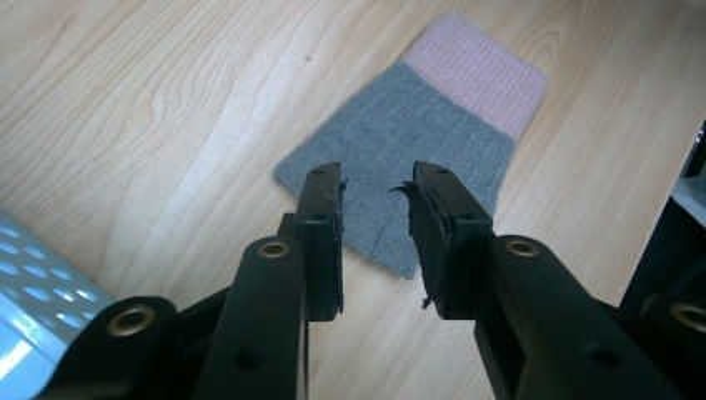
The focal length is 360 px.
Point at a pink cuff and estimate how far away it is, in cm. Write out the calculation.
Position in the image: (463, 64)
Endpoints: (422, 35), (535, 112)
Size in pixels = sqrt((535 - 422)**2 + (112 - 35)**2) = 137 px
Physical size ~ 8.8 cm
Depth = focal length * physical size / size in pixels = 360 * 8.8 / 137 = 23.1 cm
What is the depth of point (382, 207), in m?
0.196
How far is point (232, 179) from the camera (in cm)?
19.5
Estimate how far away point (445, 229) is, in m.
0.084
